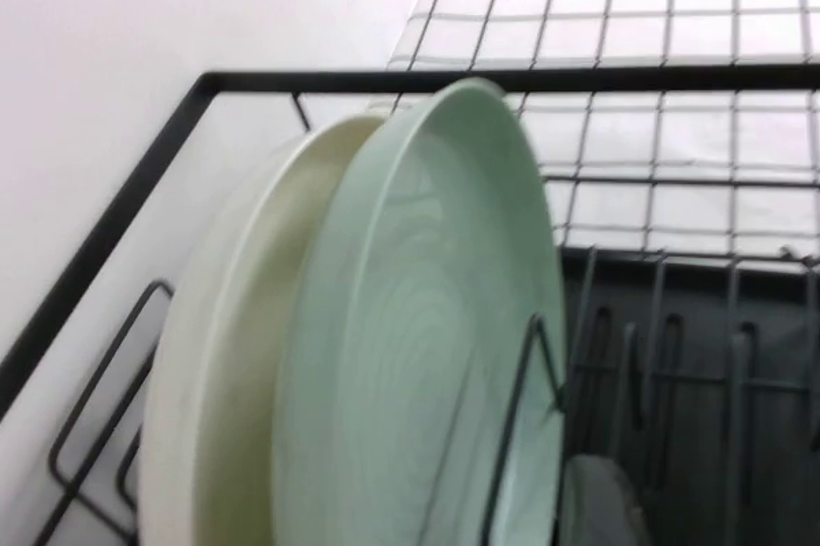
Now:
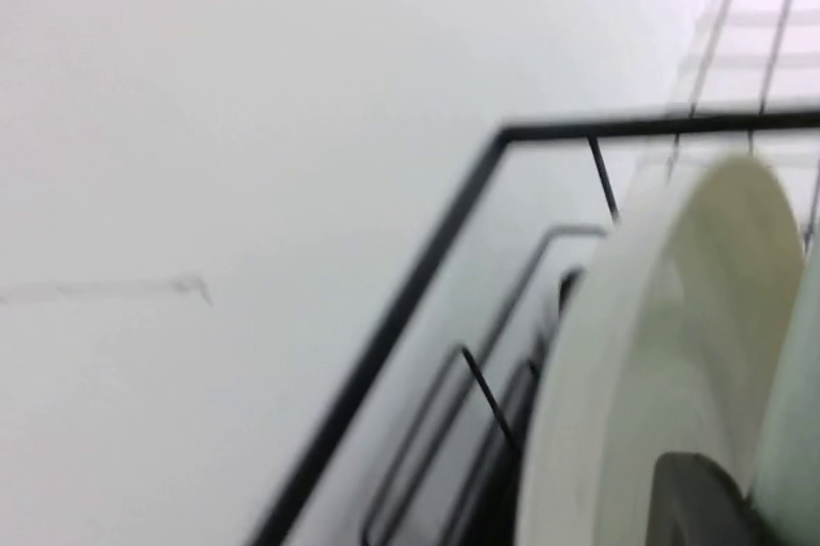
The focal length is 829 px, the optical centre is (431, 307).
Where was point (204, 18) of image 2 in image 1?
out of view
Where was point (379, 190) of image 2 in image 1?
[67, 131]
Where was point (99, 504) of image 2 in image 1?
out of view
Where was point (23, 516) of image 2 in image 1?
out of view
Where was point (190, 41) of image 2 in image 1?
out of view
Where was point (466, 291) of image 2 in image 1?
[179, 231]
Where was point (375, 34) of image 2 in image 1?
out of view
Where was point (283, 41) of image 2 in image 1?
out of view
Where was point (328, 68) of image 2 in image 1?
[1, 6]
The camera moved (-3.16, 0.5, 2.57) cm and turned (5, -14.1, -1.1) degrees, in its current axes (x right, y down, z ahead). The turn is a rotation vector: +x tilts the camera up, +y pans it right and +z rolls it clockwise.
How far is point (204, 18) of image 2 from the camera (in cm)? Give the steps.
Match in image 1: out of view, so can't triangulate
Depth ≈ 23.0 cm
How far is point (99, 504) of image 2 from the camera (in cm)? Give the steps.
Match in image 1: out of view, so can't triangulate
Depth ≈ 20.5 cm
